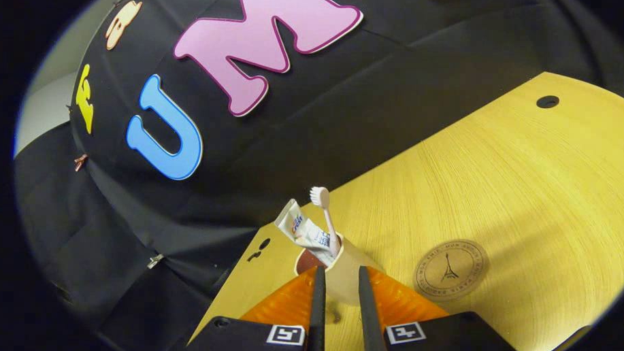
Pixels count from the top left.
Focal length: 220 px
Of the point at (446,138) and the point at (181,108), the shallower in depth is the point at (446,138).
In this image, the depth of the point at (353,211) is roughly 44.1 cm.
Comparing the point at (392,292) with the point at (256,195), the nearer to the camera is the point at (392,292).
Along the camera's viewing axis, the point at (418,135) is 45.2 cm out.
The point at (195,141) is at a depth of 52.9 cm.
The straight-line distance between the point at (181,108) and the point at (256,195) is 36.1 cm.
